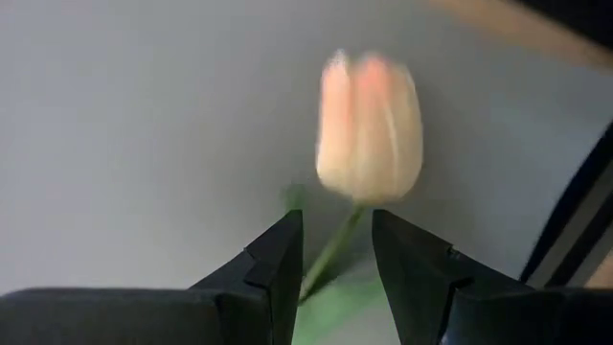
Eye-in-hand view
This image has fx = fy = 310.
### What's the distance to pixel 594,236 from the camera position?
11.5 centimetres

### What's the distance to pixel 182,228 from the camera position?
13.0 centimetres

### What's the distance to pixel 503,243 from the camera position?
12.1 centimetres

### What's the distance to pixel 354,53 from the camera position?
11.5 centimetres

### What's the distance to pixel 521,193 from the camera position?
11.8 centimetres

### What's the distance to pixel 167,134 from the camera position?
12.4 centimetres

